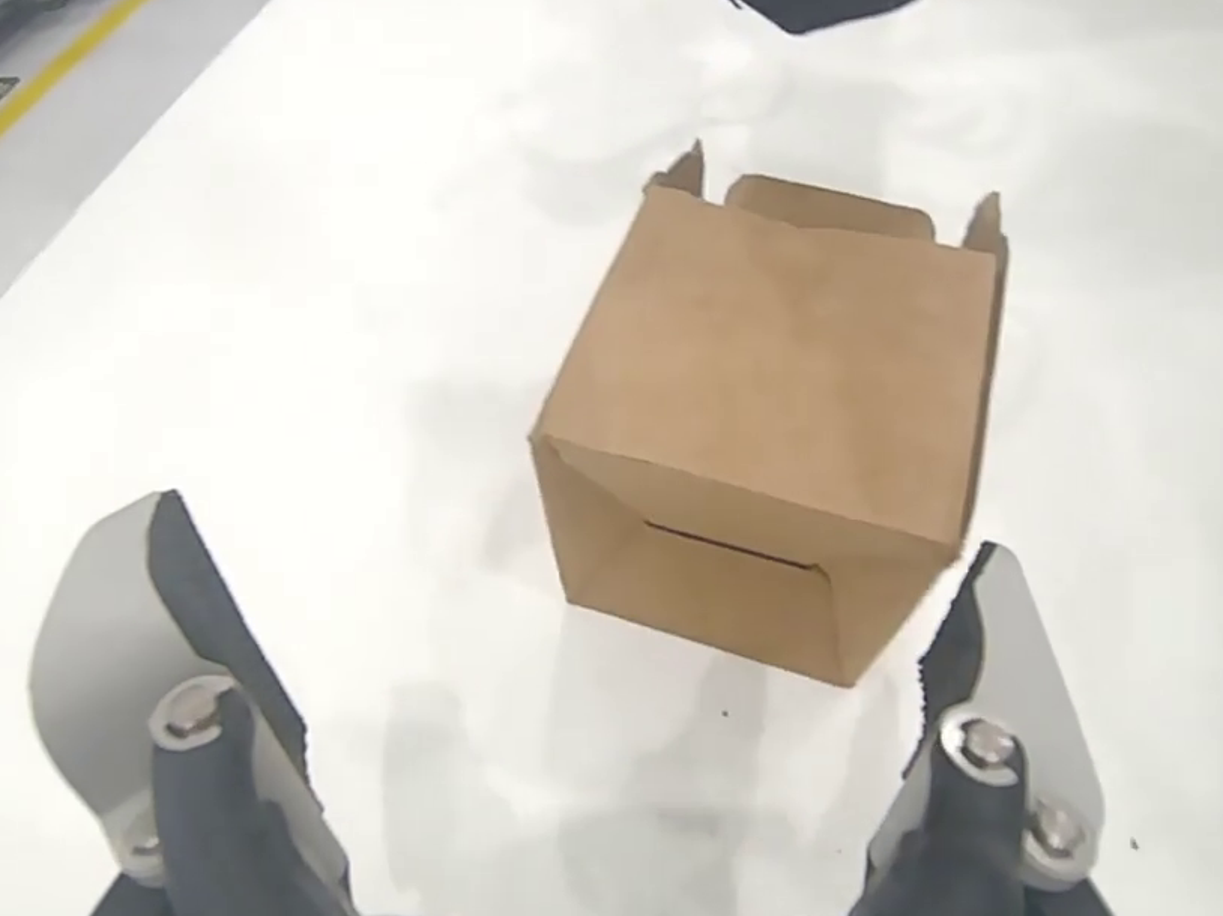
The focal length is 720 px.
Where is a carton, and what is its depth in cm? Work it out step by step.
Pixel: (771, 427)
Opposite edges: (550, 390), (983, 451)
Apparent size = √((983 - 550)² + (451 - 390)²) = 437 px
Physical size ≈ 8.1 cm
Distance = focal length · physical size / apparent size = 720 · 8.1 / 437 = 13.3 cm
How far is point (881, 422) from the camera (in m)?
0.133
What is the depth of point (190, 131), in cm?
34.0
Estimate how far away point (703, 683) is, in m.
0.190
